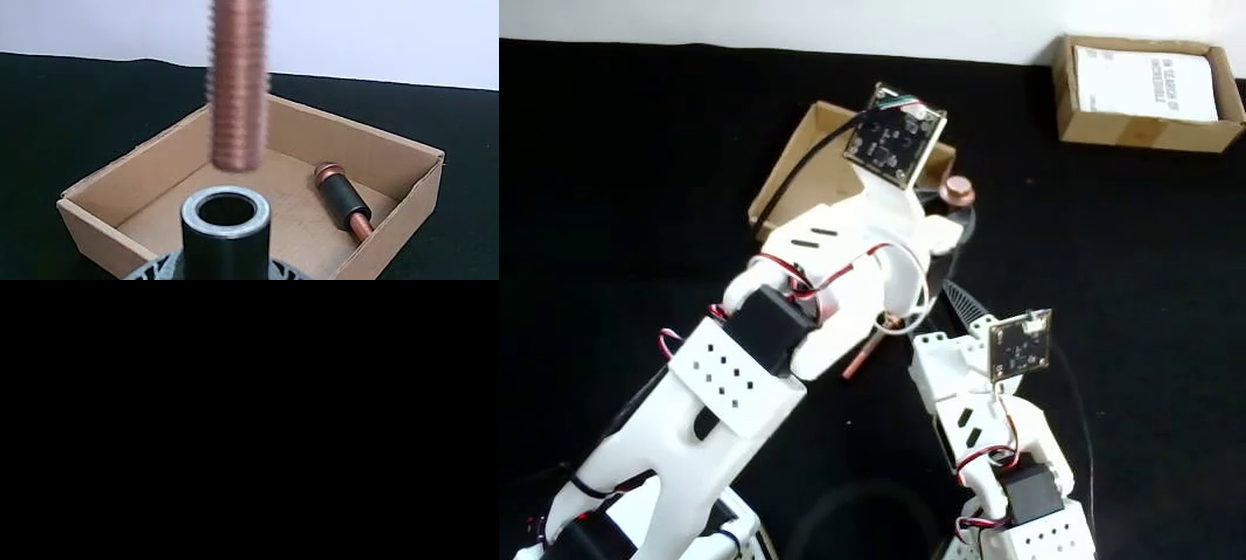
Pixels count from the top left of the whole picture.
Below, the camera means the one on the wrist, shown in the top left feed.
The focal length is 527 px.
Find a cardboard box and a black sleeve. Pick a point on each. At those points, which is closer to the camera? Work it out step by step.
Cardboard box: at (390, 169), depth ≈ 36.7 cm
Black sleeve: at (222, 258), depth ≈ 10.9 cm
Comparison: 10.9 < 36.7
Closer to the camera: black sleeve
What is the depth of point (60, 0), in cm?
55.4
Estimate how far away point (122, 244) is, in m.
0.268
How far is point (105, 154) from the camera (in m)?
0.412
